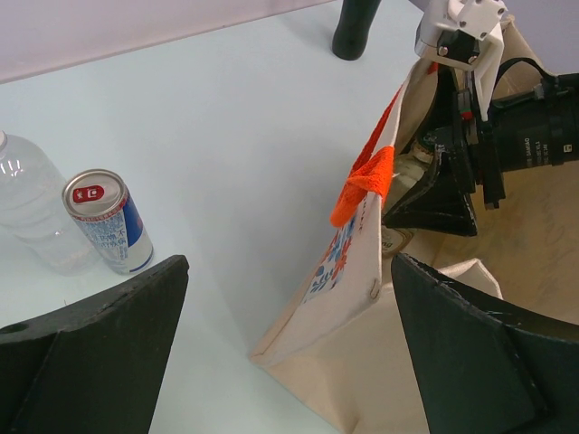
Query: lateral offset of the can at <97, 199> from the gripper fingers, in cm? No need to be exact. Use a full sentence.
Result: Lining my fingers up with the can at <97, 199> takes a sideways move of 17 centimeters left.
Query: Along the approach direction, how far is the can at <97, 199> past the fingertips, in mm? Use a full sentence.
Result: The fingertips would draw even with the can at <97, 199> after a forward move of 127 millimeters.
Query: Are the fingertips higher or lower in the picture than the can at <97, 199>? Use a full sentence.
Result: The fingertips are lower in the picture.
